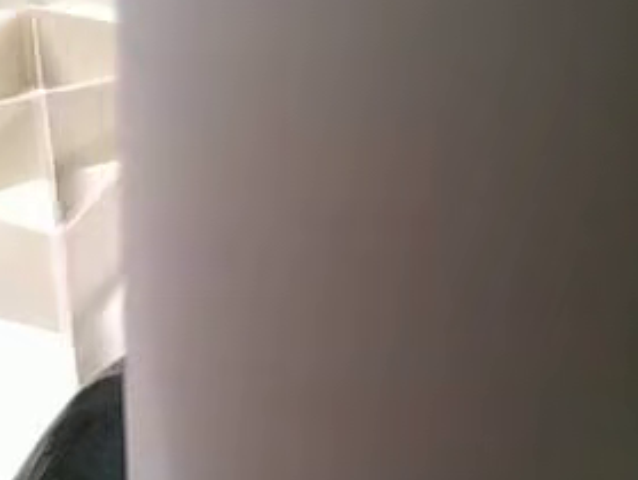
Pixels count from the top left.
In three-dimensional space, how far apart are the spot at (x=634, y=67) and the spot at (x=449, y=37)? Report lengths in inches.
About 0.3 in.
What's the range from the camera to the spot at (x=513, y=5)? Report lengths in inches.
About 1.8 in.
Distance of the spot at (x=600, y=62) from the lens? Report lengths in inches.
About 1.8 in.
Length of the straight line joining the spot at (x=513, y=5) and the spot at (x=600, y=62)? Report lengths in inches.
About 0.2 in.
